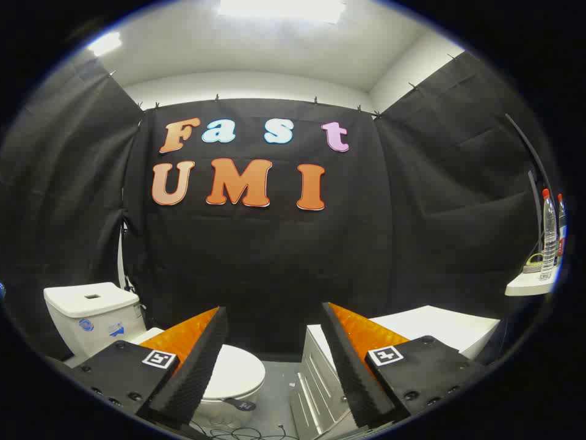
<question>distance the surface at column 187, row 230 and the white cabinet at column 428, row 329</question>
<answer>4.5 feet</answer>
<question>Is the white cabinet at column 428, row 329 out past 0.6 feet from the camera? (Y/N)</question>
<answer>Y</answer>
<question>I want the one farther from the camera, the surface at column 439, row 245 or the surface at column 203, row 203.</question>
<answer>the surface at column 203, row 203</answer>
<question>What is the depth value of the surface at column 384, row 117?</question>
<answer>4.2 feet</answer>
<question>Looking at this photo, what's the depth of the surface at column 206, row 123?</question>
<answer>4.1 feet</answer>
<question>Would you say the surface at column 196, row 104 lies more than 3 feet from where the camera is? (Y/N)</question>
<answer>Y</answer>
